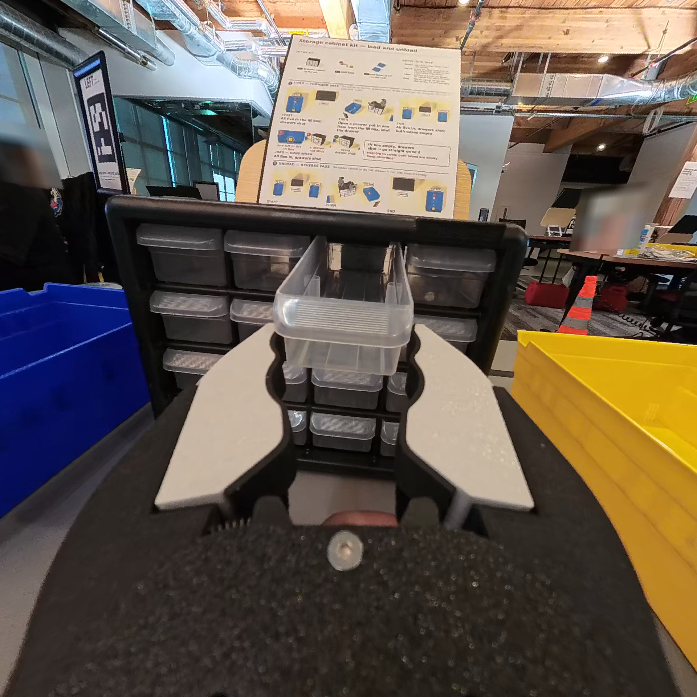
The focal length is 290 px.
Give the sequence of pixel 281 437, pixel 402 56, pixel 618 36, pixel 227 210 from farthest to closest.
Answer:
1. pixel 618 36
2. pixel 402 56
3. pixel 227 210
4. pixel 281 437

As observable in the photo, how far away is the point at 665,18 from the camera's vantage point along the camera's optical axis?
349.6 cm

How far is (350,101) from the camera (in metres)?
0.454

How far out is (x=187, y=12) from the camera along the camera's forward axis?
3176mm

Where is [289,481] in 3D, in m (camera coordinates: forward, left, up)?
(0.077, 0.016, -0.035)

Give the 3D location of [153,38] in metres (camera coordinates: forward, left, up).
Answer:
(3.766, 2.508, 3.994)

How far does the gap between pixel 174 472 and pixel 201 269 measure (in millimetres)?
179

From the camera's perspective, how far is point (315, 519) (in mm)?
223

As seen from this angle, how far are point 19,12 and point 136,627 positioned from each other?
659.6cm

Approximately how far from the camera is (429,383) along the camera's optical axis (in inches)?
3.61

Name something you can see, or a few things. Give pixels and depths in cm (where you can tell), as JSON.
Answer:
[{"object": "blue bin", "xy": [55, 378], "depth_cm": 22.5}, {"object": "clear drawer", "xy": [342, 315]}, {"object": "yellow bin", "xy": [602, 396]}, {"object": "printed sheet", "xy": [363, 123], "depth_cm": 44.4}]

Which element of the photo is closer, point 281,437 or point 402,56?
point 281,437

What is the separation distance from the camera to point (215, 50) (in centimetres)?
371.7

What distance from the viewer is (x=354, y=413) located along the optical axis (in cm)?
24.3

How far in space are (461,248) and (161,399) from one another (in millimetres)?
255

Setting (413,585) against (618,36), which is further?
(618,36)

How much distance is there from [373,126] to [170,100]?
612.6cm

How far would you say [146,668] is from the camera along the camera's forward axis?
1.49 inches
